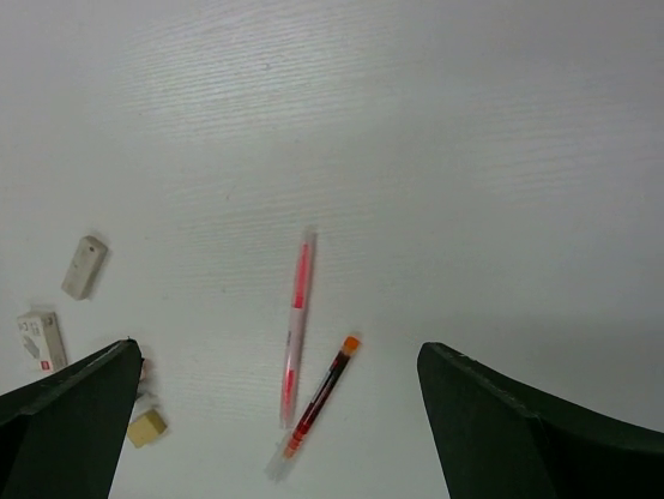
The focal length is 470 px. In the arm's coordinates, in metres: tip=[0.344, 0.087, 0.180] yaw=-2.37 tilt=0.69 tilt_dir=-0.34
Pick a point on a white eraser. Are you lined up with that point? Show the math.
White eraser: pixel (79, 281)
Where the gripper would land if lowered straight down: (371, 254)
Gap right in the picture ≈ -0.236 m
Gap up in the picture ≈ -0.034 m
Picture right, in the arm's axes = (cos(yaw), sin(yaw)) = (cos(-2.37), sin(-2.37)) = (-0.717, -0.697)
Picture up, in the arm's axes = (-sin(yaw), cos(yaw)) = (0.697, -0.717)
Move = gap right × picture right + gap up × picture up = -0.236 × (-0.717, -0.697) + (-0.034) × (0.697, -0.717) = (0.146, 0.189) m
New position = tip + move = (0.344, 0.087) + (0.146, 0.189) = (0.490, 0.276) m
Distance to move = √(0.146² + 0.189²) = 0.239 m
Lined up (within 0.02 m)? 0.239 ≥ 0.02, so no
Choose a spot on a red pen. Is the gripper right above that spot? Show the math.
Red pen: pixel (302, 281)
Where the gripper would land if lowered straight down: (371, 254)
Gap right in the picture ≈ -0.047 m
Gap up in the picture ≈ -0.021 m
Picture right, in the arm's axes = (cos(yaw), sin(yaw)) = (cos(-2.37), sin(-2.37)) = (-0.717, -0.697)
Picture up, in the arm's axes = (-sin(yaw), cos(yaw)) = (0.697, -0.717)
Move = gap right × picture right + gap up × picture up = -0.047 × (-0.717, -0.697) + (-0.021) × (0.697, -0.717) = (0.019, 0.048) m
New position = tip + move = (0.344, 0.087) + (0.019, 0.048) = (0.363, 0.135) m
Distance to move = √(0.019² + 0.048²) = 0.052 m
Lined up (within 0.02 m)? 0.052 ≥ 0.02, so no
